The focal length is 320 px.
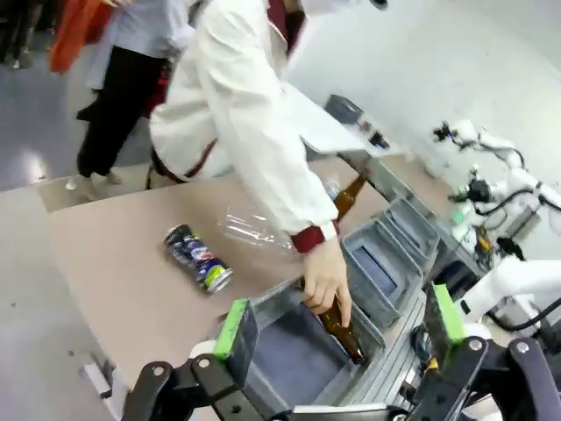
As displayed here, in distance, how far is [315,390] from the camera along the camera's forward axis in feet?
1.628

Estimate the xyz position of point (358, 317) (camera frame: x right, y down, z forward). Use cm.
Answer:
(15.4, 20.3, 59.5)

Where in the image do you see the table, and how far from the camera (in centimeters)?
(106, 264), 47.4 centimeters

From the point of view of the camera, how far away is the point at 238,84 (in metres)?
0.523

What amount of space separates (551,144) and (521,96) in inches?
20.08

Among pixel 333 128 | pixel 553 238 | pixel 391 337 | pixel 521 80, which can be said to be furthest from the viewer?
pixel 553 238

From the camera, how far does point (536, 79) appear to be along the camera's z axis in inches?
75.79

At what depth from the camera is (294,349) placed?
0.543 metres

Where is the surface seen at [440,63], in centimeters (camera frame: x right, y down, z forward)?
(141.9, -134.3, 235.1)

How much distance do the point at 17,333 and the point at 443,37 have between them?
11.275 ft

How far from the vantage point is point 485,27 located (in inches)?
79.07

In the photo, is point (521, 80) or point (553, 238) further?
point (553, 238)

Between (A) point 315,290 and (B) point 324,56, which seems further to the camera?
(B) point 324,56

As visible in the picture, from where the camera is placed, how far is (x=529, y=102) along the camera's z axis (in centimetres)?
203.3

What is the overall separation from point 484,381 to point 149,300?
49.1 cm

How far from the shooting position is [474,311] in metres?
0.931

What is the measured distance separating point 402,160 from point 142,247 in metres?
2.285

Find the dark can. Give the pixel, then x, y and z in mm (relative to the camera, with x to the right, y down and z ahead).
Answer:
(199, 258), at (-140, 74, 535)

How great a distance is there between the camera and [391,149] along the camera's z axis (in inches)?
95.45
